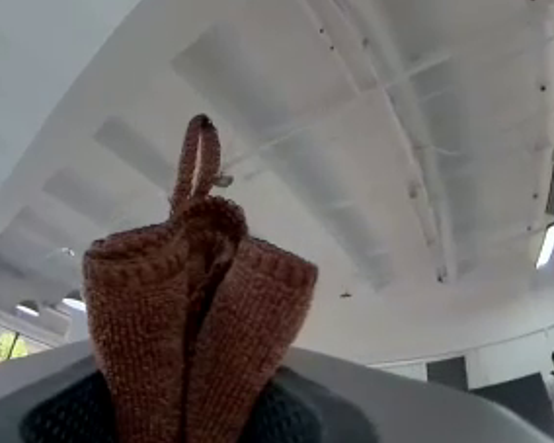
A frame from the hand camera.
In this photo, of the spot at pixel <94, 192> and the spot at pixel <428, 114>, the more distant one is the spot at pixel <94, 192>.
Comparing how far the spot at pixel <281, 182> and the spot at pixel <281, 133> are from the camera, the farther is the spot at pixel <281, 182>.
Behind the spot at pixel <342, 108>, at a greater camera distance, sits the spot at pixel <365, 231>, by 1.89 metres.
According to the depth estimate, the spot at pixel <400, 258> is 5.27 metres from the camera.
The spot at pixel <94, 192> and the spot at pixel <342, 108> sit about 3.55 metres from each other.
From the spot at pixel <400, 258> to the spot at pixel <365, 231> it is 1.18 metres.
